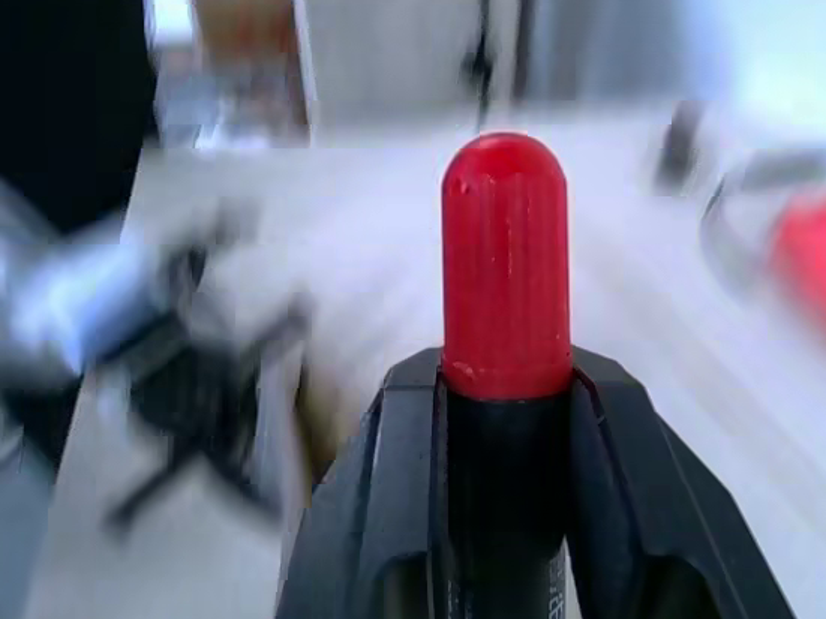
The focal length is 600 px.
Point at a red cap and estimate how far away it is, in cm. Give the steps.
Position in the image: (504, 257)
Endpoints: (504, 134), (506, 399)
Size in pixels = √((506 - 504)² + (399 - 134)²) = 265 px
Actual size ≈ 3.5 cm
Depth = focal length · actual size / size in pixels = 600 · 3.5 / 265 = 7.9 cm
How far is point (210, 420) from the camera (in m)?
0.272
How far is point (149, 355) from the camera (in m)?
0.271
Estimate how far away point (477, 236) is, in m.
0.077
